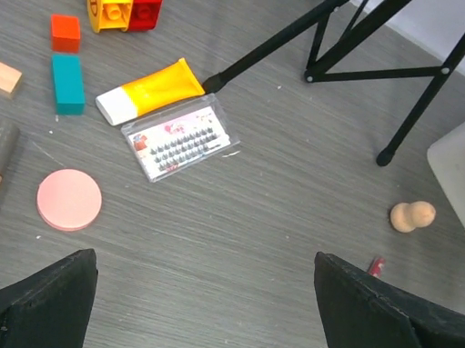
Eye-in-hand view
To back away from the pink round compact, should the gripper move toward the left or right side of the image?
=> right
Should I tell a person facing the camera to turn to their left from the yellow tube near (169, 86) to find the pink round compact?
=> no
